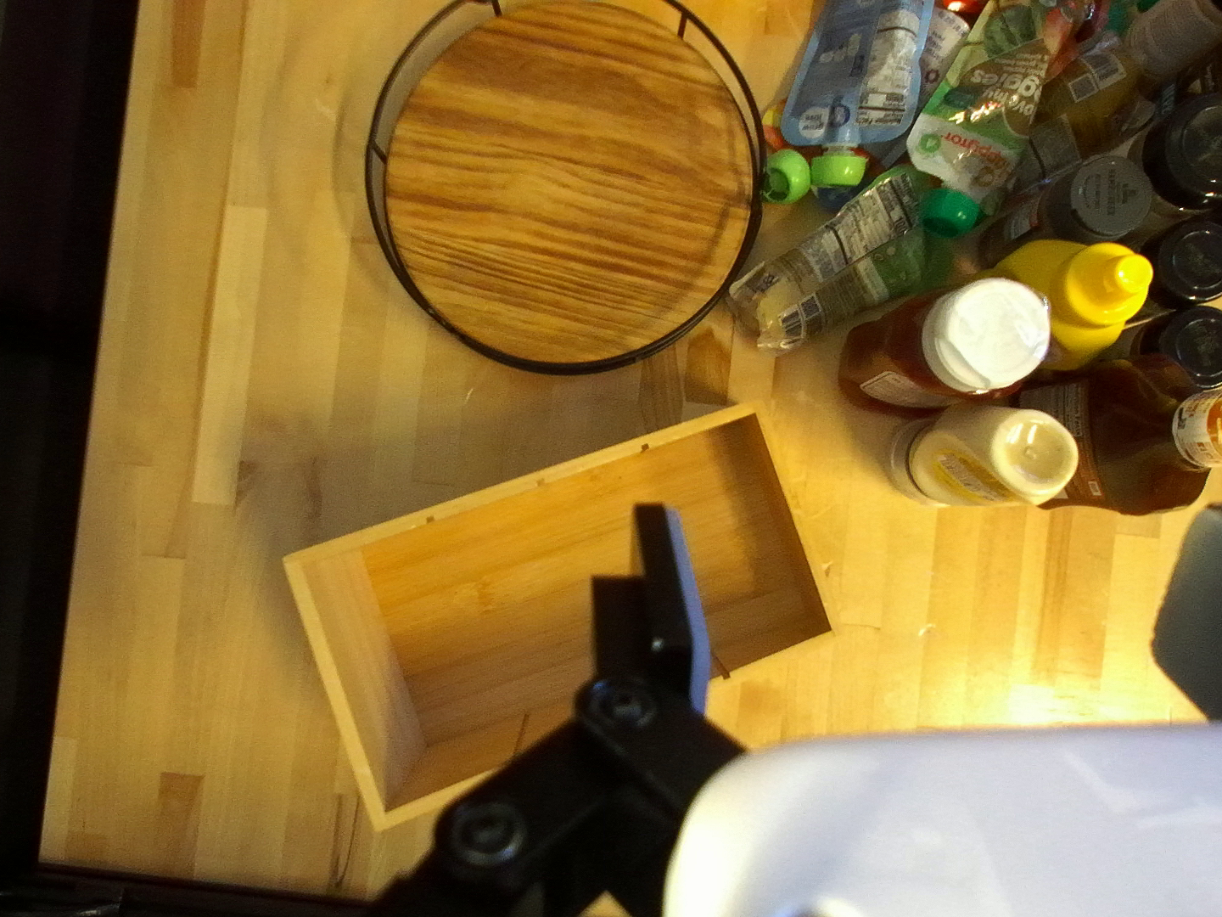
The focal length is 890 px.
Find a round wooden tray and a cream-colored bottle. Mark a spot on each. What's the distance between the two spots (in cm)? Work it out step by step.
Round wooden tray: pixel (571, 151), depth ≈ 55.2 cm
Cream-colored bottle: pixel (984, 457), depth ≈ 44.0 cm
Difference in the image plane ≈ 28.0 cm
Depth difference = 55.2 - 44.0 = 11.2 cm
Total distance = √(difference in the image plane² + depth difference²) = √(28.0² + 11.2²) = 30.2 cm
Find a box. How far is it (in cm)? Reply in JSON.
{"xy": [447, 593], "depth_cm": 56.2}
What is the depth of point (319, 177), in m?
0.580
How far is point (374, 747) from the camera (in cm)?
46.2
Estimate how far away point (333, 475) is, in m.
0.577
